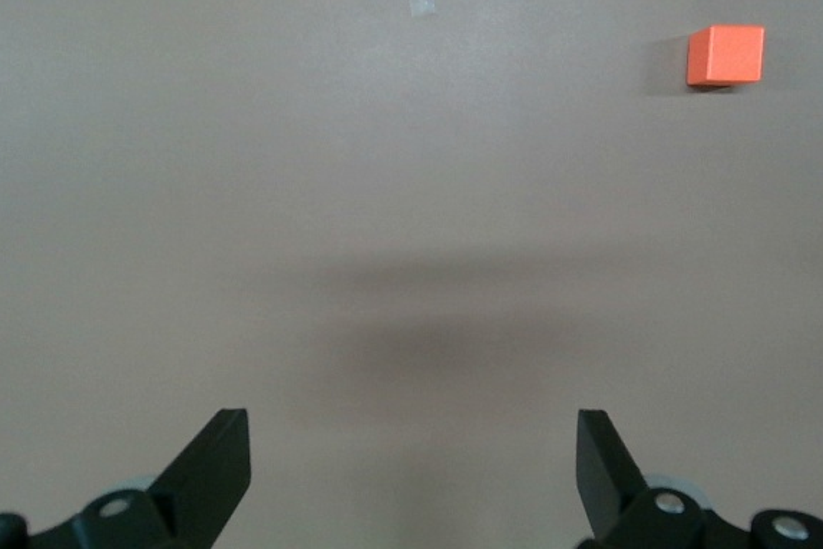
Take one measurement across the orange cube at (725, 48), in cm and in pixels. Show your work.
True size ≈ 5.4 cm
Edge pixels: (725, 25), (725, 85)
Size in the image = 85 − 25 = 60 px
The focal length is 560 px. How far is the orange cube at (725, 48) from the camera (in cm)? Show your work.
Distance from the camera = focal length × true size ÷ size in the image = 560 × 5.4 ÷ 60 = 50.4 cm
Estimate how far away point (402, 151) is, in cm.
56.5
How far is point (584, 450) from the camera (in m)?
0.142
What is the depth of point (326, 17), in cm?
54.9
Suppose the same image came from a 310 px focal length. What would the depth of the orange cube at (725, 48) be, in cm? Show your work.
Distance from the camera = focal length × true size ÷ size in the image = 310 × 5.4 ÷ 60 = 27.9 cm
